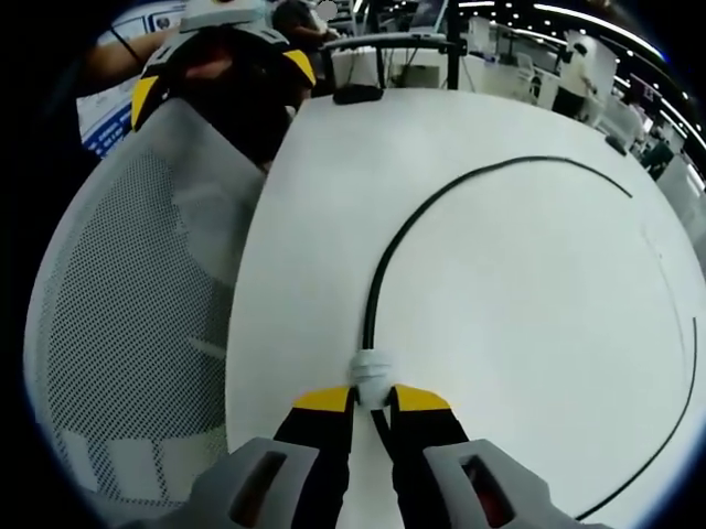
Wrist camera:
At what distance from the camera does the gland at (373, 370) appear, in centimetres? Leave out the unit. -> 11.2
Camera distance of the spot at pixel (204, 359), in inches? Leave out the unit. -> 6.6
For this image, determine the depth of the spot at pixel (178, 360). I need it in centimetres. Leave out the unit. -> 14.7
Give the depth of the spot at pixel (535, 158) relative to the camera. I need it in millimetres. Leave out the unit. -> 239
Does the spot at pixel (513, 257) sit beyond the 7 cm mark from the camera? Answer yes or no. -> Yes
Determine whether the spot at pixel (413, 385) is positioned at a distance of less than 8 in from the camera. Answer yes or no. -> Yes
